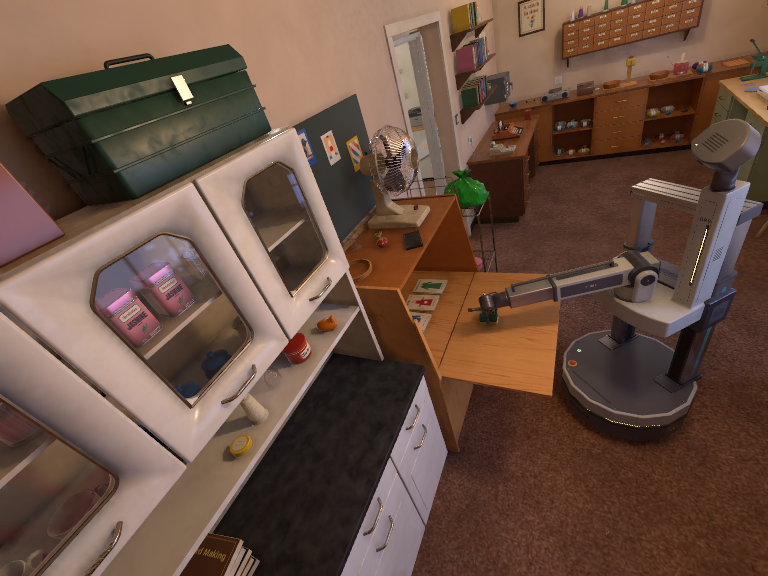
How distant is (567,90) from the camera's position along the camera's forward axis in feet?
14.313

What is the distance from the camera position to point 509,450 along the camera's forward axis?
1.984 metres

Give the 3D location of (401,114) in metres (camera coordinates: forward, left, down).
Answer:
(2.362, -0.120, -1.192)

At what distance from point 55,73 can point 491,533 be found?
2330mm

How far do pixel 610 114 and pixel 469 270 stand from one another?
3.622 m

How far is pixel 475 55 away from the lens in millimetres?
3270

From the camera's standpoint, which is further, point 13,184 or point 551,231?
point 551,231

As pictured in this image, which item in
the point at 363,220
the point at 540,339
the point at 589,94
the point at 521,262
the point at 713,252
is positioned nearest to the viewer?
the point at 713,252

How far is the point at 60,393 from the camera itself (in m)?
0.588

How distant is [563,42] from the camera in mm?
4227

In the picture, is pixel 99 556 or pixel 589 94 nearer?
pixel 99 556

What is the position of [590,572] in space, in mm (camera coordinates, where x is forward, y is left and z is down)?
(1491, -896, 1235)

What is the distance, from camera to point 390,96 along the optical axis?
2.215 metres

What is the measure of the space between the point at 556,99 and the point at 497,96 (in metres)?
0.883

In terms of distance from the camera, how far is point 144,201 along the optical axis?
0.706 meters

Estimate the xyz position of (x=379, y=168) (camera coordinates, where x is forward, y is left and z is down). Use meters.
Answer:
(1.727, 0.023, -0.601)

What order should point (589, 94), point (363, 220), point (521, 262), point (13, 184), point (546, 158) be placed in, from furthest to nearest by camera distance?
point (546, 158), point (589, 94), point (521, 262), point (363, 220), point (13, 184)

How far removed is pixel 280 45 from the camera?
139.8 cm

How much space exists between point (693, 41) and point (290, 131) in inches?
209.82

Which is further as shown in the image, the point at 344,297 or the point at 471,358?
the point at 471,358

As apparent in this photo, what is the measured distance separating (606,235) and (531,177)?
5.289 feet

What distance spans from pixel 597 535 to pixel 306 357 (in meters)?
1.579

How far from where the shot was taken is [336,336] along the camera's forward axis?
1326 mm
